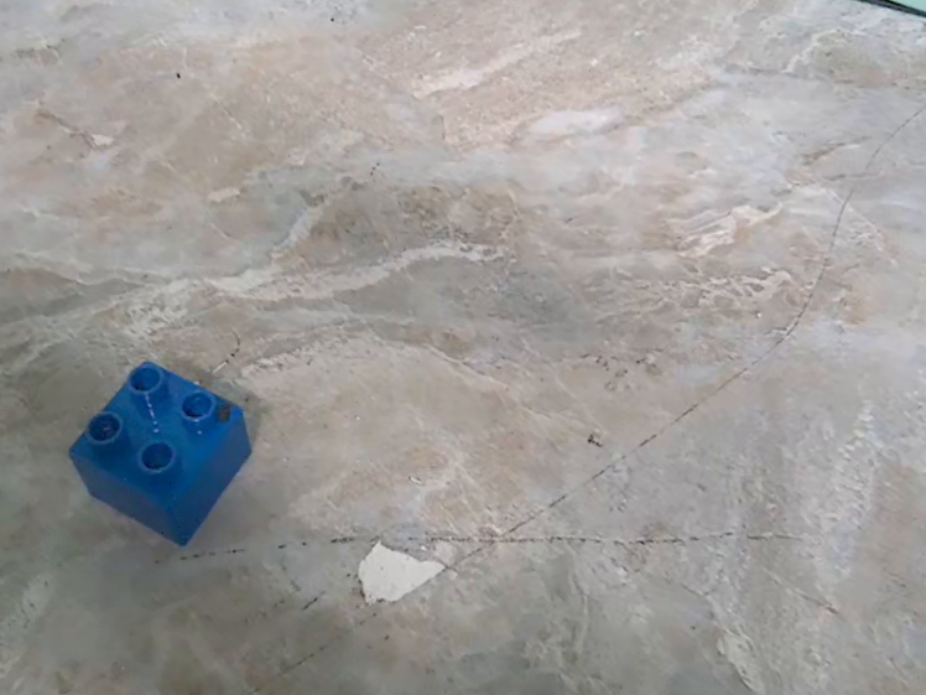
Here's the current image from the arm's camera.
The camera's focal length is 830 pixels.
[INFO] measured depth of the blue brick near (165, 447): 8 inches
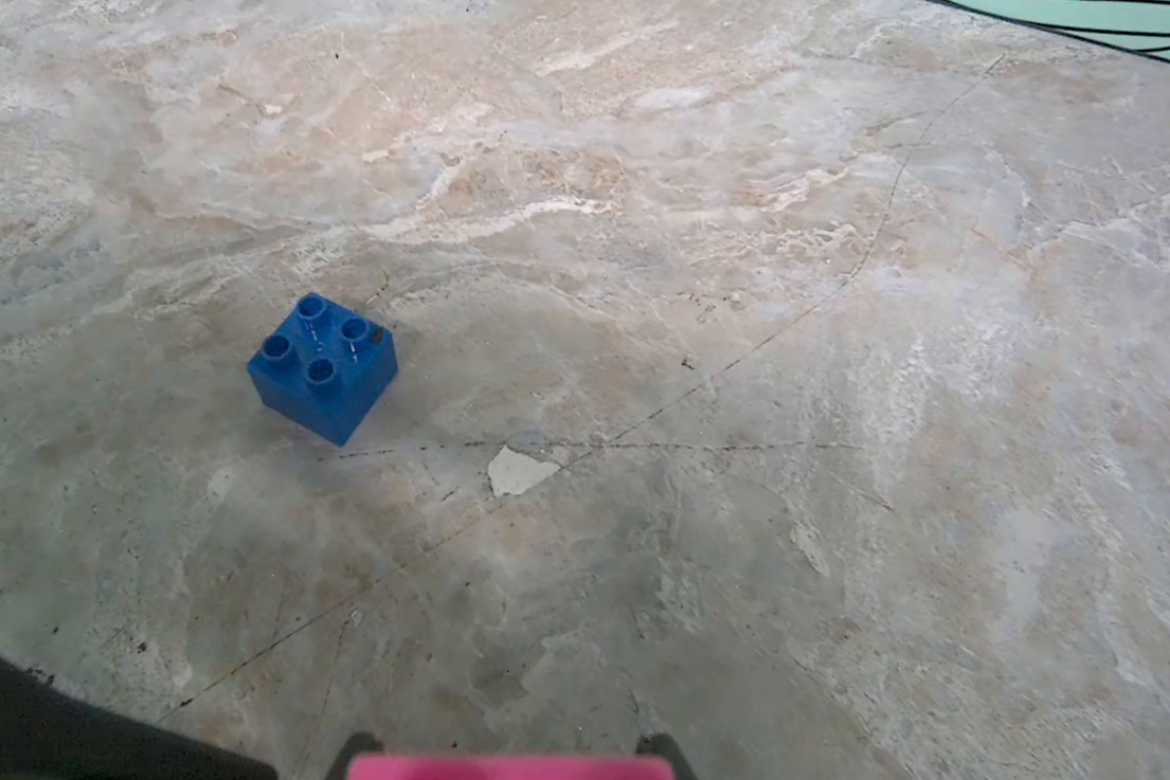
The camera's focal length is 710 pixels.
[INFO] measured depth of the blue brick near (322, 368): 8 inches
